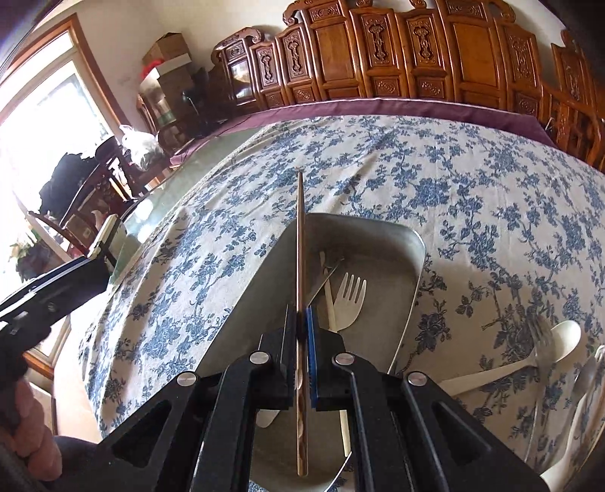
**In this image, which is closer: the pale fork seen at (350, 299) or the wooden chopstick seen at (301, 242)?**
the wooden chopstick

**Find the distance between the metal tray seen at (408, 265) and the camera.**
19.2 cm

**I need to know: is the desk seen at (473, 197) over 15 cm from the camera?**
yes

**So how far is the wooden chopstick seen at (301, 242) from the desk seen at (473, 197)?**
23.8 cm

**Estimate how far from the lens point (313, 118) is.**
53.5 cm

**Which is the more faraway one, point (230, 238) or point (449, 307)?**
point (230, 238)

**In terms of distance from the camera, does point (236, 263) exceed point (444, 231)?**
yes

